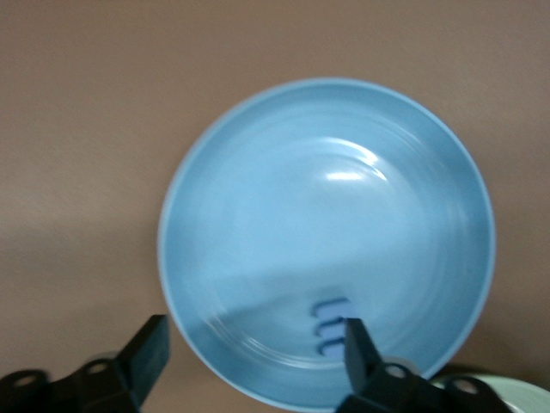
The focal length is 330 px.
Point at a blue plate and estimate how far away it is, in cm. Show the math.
Position in the image: (329, 193)
Endpoints: (166, 296), (484, 186)
Size in pixels = sqrt((484 - 166)^2 + (296 - 186)^2) = 336 px
True size: about 19.6 cm
Depth = focal length * true size / size in pixels = 330 * 19.6 / 336 = 19.3 cm
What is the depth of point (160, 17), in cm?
20.2
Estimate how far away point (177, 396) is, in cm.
22.2
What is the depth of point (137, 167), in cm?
20.8
